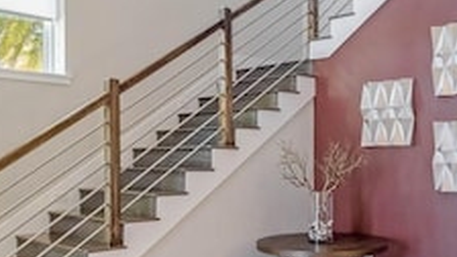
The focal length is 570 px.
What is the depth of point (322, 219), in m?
4.37
